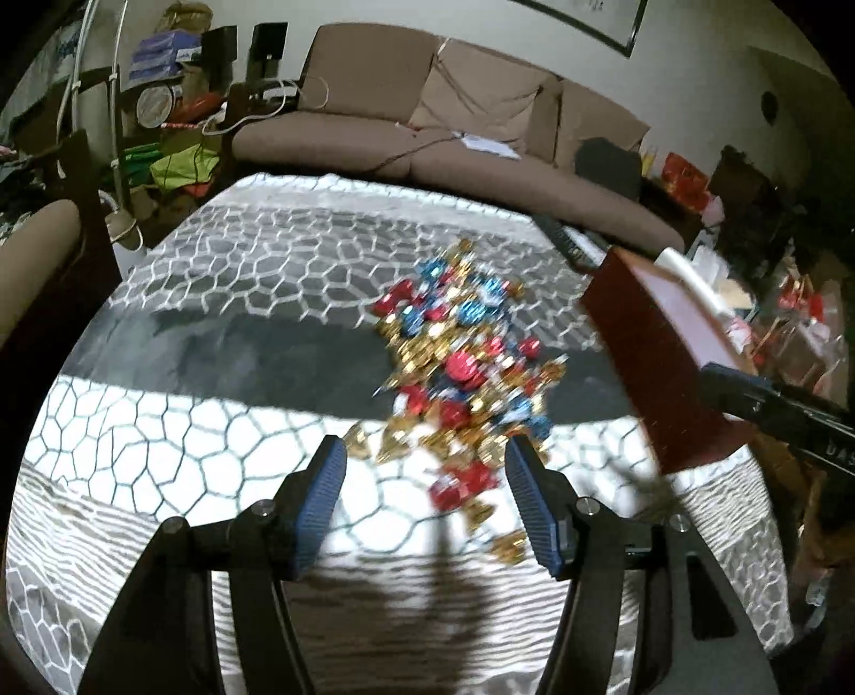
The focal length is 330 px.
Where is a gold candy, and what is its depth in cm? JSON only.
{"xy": [354, 440], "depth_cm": 21.1}
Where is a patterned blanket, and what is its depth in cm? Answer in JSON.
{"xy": [239, 348], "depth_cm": 23.6}
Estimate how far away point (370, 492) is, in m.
0.189
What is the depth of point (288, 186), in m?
0.461
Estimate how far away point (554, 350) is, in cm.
32.4
